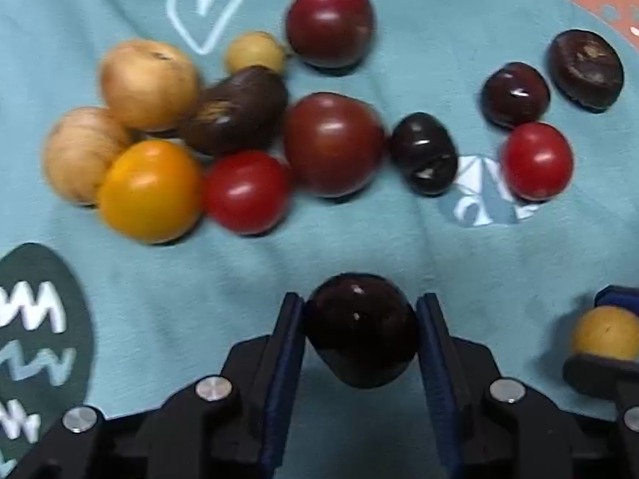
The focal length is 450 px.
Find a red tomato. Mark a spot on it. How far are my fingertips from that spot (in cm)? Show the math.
Where the fingertips would meet: at (357, 307), depth ≈ 13.1 cm
Red tomato: at (538, 160), depth ≈ 16.5 cm
Ahead = object depth - fingertip depth = 16.5 - 13.1 = 3.4 cm
Right of the fingertips ≈ 7.0 cm
Down from the fingertips ≈ -4.6 cm
Straight-line distance = √(ahead² + right² + down²) = √(3.4² + 7.0² + (-4.6)²) = 9.0 cm
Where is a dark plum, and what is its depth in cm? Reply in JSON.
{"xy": [362, 339], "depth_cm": 10.7}
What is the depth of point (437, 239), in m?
0.173
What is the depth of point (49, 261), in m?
0.157
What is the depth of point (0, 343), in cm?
13.8
